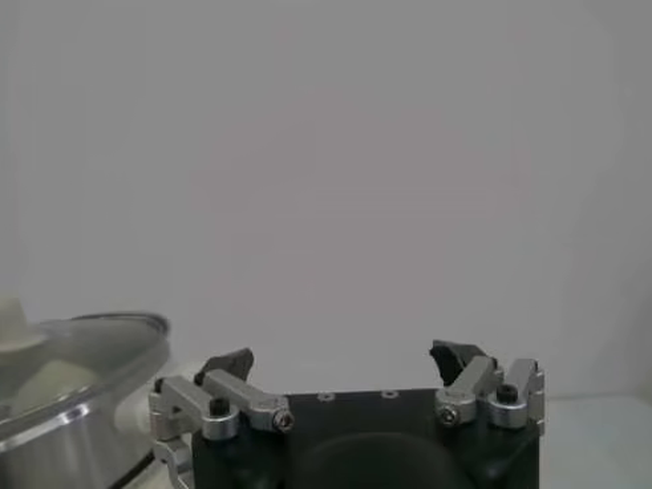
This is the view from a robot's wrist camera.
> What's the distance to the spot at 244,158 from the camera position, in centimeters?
It's roughly 59.7 cm from the lens.
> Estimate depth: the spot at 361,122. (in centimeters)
Roughly 58.4 cm.
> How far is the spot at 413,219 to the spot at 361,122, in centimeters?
Around 14.7 cm, point to point.
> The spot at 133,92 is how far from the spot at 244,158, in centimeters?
~17.7 cm
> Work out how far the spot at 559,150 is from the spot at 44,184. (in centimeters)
The distance is about 70.8 cm.
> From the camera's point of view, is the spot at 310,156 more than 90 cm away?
No.
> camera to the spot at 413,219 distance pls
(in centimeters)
About 59.7 cm.
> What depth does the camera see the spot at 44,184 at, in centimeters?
It's 61.1 cm away.
